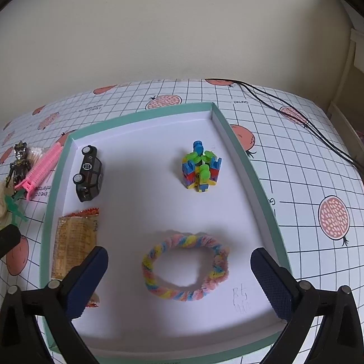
Input: Quick one: the black toy car seen at x=89, y=174 or the snack packet seen at x=74, y=244, which is farther out from the camera?
A: the snack packet B: the black toy car
Output: B
Input: what is distance between the green-rimmed white tray seen at x=255, y=179 and the snack packet seen at x=74, y=244
A: 18.6 centimeters B: 8.8 centimeters
Output: A
Input: Would you say the green-rimmed white tray seen at x=255, y=179 sits under 10 centimeters away from the camera?
A: No B: Yes
Output: A
Input: Quick one: point x=62, y=171 nearer the lens than point x=226, y=268?
A: Yes B: No
Output: B
Input: Tell me the distance between the black toy car seen at x=89, y=174 and point x=63, y=238.
A: 1.0 centimeters B: 3.8 centimeters C: 7.6 centimeters D: 1.9 centimeters
Output: C
Input: Which one is closer to the lens, point x=201, y=156 or point x=193, y=57, in this image?
A: point x=201, y=156 B: point x=193, y=57
Output: A
